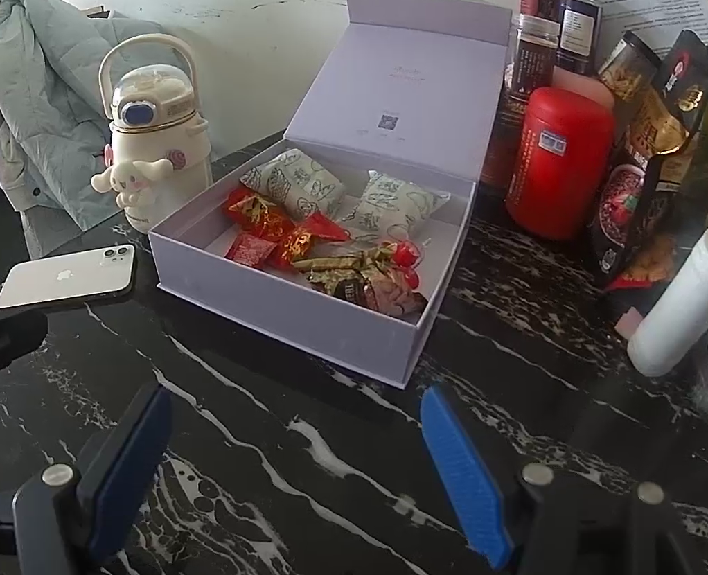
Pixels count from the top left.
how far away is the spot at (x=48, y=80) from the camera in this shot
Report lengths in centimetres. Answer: The spot at (x=48, y=80) sits about 64.0 centimetres away.
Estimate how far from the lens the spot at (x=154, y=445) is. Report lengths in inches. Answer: It's 3.7 inches away.
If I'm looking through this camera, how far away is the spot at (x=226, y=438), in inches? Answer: Roughly 9.8 inches.
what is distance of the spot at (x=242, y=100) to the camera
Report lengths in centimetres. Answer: About 88.1 centimetres.
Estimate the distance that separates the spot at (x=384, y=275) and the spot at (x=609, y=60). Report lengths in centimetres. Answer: That's roughly 42.2 centimetres.
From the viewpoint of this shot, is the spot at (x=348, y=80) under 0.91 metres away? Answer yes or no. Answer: Yes
